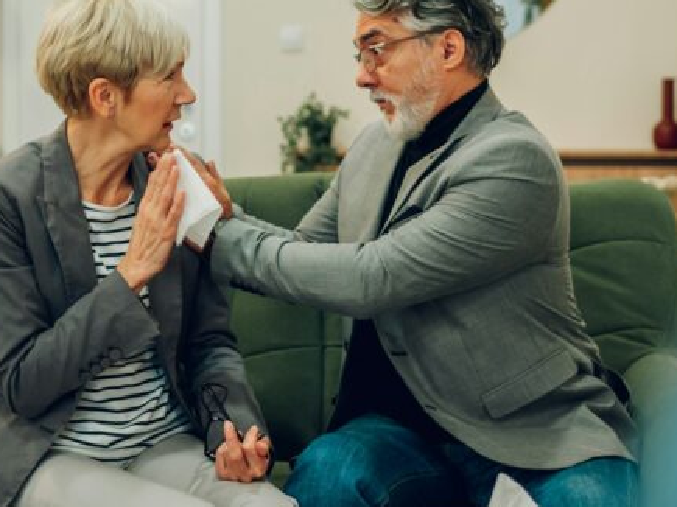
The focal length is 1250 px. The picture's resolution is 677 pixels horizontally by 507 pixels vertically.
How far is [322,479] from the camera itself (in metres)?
2.12

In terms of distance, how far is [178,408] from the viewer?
2251mm

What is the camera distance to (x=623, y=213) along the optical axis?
2.60 metres

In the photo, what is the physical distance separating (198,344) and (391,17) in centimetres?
69

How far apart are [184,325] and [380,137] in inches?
20.9

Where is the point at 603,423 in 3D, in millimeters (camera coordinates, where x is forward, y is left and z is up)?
(2153, -455, -292)

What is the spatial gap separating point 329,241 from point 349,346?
23 cm

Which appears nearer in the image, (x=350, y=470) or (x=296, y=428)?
(x=350, y=470)

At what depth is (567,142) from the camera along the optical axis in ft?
17.2

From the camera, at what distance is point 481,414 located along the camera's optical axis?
2139mm

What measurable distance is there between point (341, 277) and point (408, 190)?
0.23 metres

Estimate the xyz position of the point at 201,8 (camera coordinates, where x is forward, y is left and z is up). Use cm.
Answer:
(526, 58, 104)

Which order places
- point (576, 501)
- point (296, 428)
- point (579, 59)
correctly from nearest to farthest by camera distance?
point (576, 501)
point (296, 428)
point (579, 59)

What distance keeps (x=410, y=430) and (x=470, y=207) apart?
44 centimetres

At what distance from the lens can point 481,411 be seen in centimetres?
214

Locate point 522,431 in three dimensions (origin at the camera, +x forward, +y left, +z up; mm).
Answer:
(2121, -310, -300)

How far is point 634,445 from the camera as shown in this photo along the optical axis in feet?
7.18

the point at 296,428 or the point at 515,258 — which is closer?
the point at 515,258

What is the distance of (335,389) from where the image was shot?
8.54ft

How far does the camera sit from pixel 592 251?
2.59 meters

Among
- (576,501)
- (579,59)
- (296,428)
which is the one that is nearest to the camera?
(576,501)

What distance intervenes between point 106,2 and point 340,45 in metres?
3.10

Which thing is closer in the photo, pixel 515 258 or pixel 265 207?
pixel 515 258
